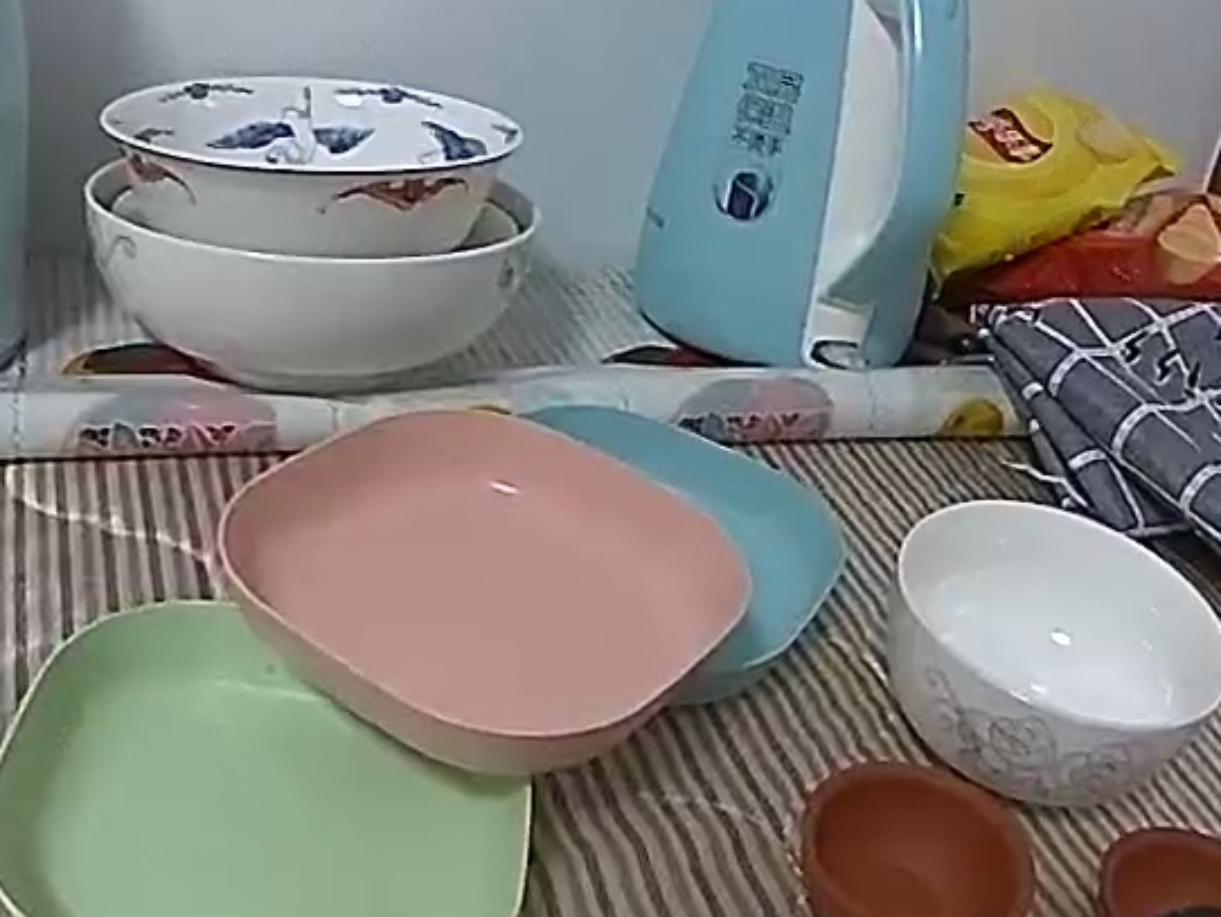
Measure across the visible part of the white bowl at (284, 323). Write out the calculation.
Real size ≈ 16.6 cm
Edge pixels: (99, 269), (512, 297)
Size in pixels = √((512 - 99)² + (297 - 269)²) = 414 px
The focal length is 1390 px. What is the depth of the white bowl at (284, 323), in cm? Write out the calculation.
Depth = focal length × real size / size in pixels = 1390 × 16.6 / 414 = 55.7 cm
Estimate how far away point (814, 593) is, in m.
0.487
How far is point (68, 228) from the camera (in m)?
0.646
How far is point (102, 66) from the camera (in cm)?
60.7
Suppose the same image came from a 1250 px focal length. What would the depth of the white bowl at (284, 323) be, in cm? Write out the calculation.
Depth = focal length × real size / size in pixels = 1250 × 16.6 / 414 = 50.1 cm
